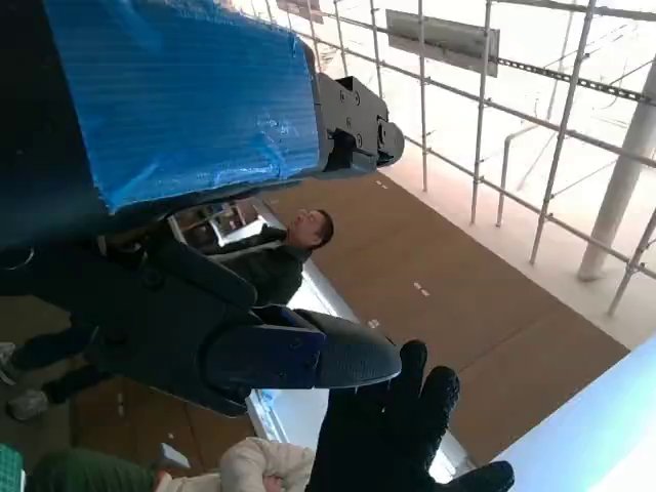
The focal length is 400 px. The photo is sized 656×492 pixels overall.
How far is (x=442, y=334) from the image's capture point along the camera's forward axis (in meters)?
1.943

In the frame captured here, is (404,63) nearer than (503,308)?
No

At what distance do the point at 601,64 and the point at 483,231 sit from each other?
50.16 inches

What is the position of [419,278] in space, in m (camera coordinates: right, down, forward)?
(0.518, 0.165, 2.241)

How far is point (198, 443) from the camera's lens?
1836mm

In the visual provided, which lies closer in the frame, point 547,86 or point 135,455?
point 135,455

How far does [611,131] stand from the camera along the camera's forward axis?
2452mm

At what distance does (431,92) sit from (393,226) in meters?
1.522

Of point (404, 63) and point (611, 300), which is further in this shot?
point (404, 63)

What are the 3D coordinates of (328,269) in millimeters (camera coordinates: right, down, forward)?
(12, 124, 2470)

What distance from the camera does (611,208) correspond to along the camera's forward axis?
229.4 centimetres

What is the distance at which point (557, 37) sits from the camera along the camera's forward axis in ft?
7.948

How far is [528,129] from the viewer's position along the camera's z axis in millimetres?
2747

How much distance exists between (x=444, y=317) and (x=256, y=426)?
3.430 feet

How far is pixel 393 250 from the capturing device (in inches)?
96.58

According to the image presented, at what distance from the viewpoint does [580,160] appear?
8.800 ft

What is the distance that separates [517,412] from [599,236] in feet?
4.690

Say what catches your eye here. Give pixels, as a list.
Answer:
- person [282,251]
